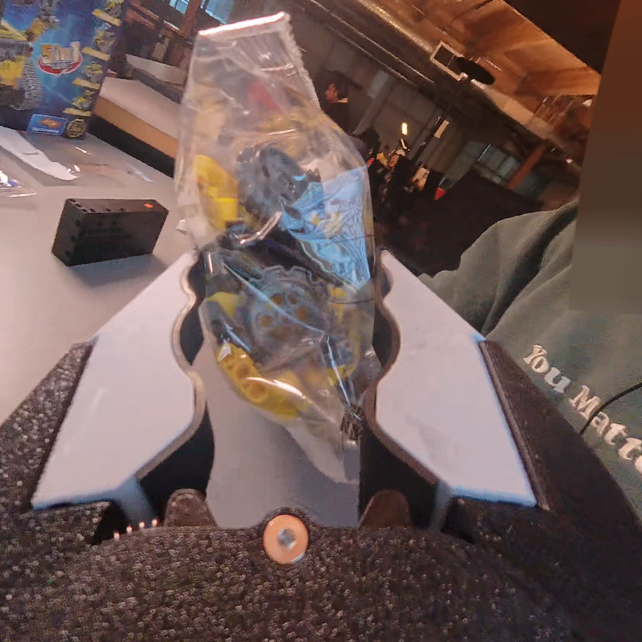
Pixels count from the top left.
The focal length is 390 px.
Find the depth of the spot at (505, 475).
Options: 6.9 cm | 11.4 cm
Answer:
6.9 cm
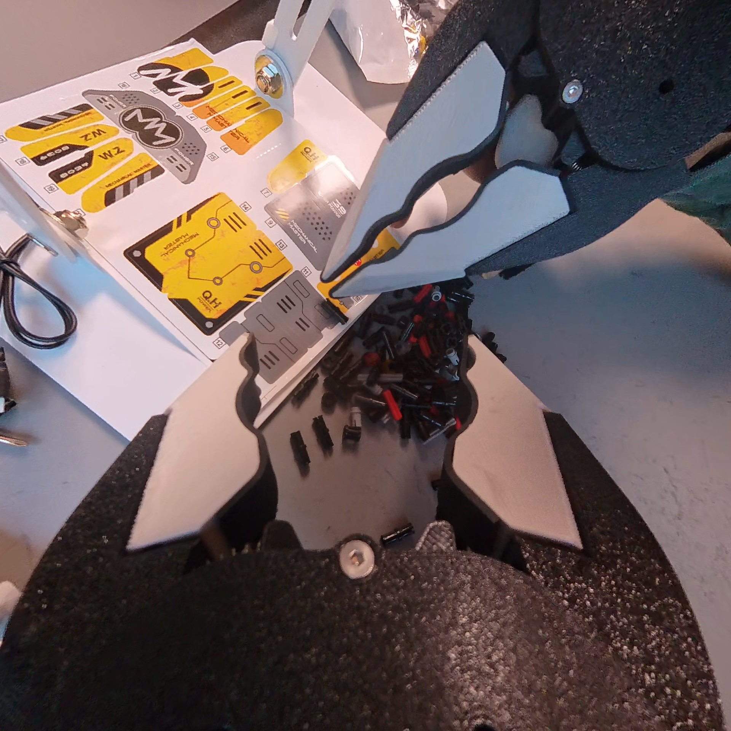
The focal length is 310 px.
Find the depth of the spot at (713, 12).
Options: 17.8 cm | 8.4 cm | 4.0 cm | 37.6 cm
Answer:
8.4 cm
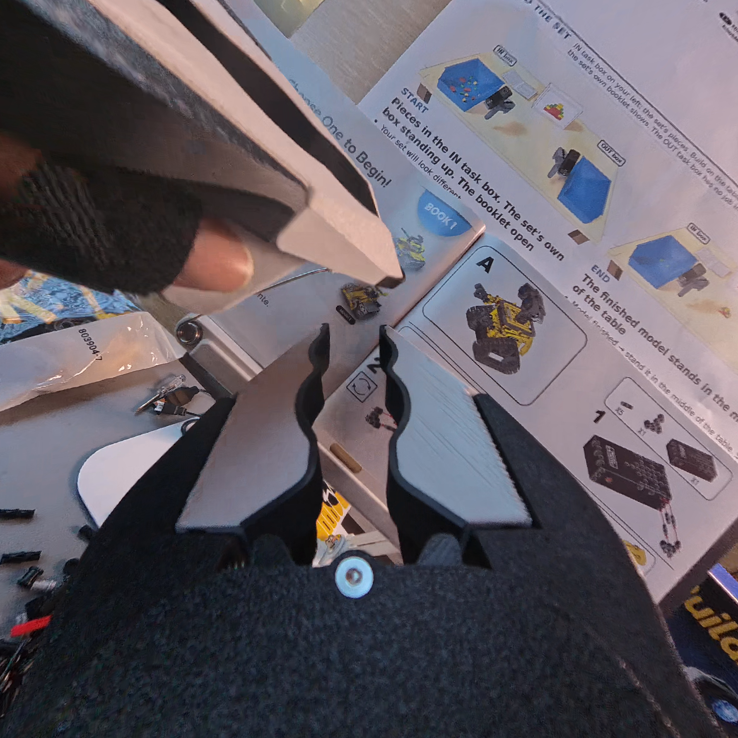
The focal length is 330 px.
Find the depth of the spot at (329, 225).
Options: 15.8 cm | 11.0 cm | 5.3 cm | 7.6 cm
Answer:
7.6 cm
